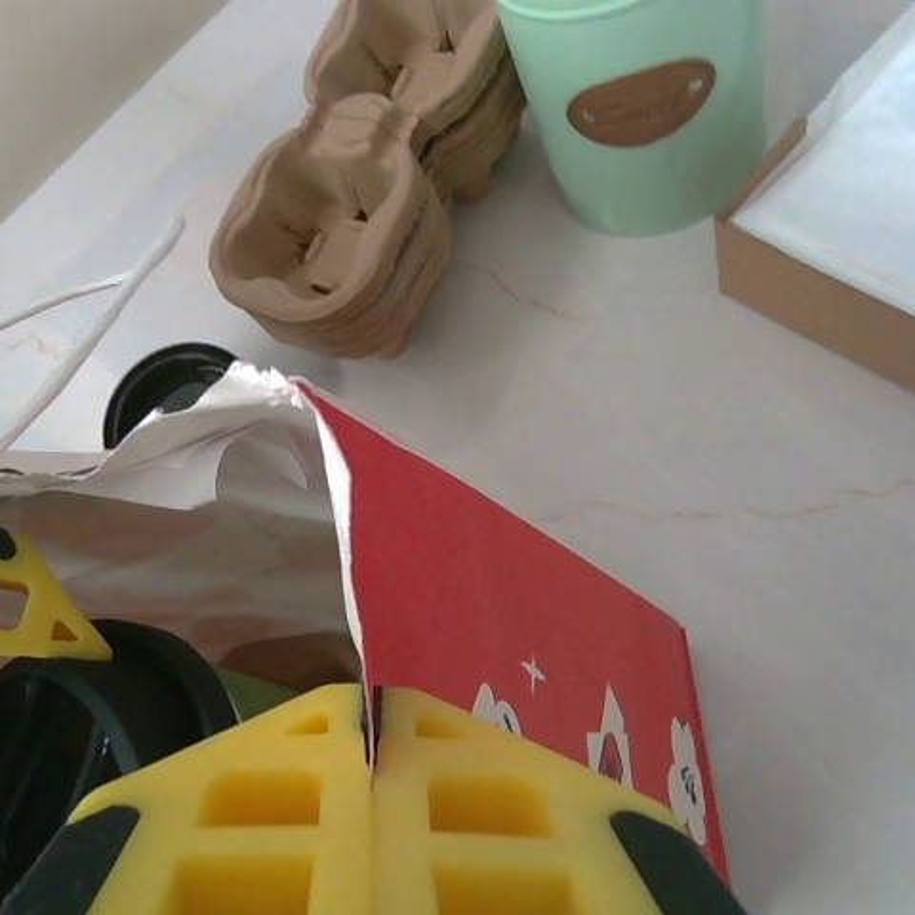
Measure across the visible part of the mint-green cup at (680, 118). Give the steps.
True span ≈ 10.3 cm
Endpoints: (536, 118), (763, 118)
Span in pixels = 763 - 536 = 227 px
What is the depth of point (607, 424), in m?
0.357
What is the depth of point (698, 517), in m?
0.324
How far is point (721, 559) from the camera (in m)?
0.313
